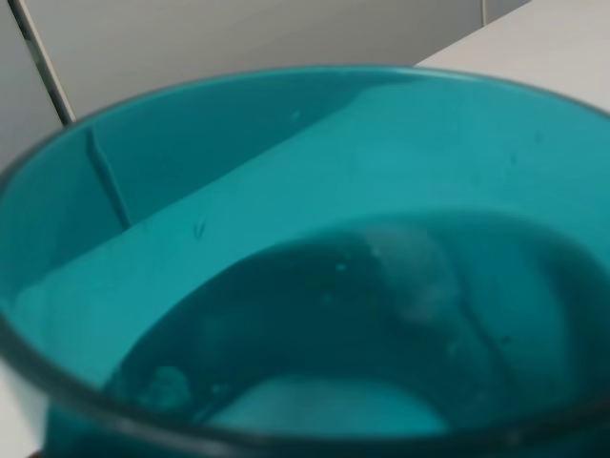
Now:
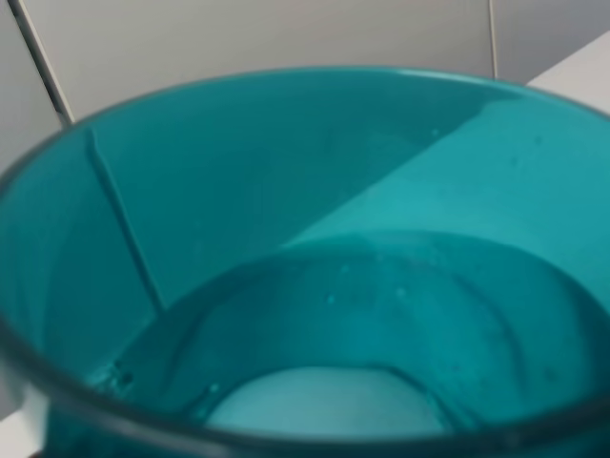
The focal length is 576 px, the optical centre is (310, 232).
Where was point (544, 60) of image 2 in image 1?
out of view
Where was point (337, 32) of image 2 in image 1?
out of view
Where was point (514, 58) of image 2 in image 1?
out of view
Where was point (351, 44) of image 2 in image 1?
out of view
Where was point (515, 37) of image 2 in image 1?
out of view
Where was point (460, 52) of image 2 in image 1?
out of view
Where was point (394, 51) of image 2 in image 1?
out of view
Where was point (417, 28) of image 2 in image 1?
out of view
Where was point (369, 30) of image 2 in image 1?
out of view
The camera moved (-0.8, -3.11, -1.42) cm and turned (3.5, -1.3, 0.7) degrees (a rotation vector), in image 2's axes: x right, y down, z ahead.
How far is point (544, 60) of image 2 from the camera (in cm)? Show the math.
Match in image 1: out of view, so can't triangulate
Estimated depth ≈ 62.5 cm
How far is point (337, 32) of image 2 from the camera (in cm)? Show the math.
Match in image 1: out of view, so can't triangulate
Estimated depth ≈ 50.8 cm
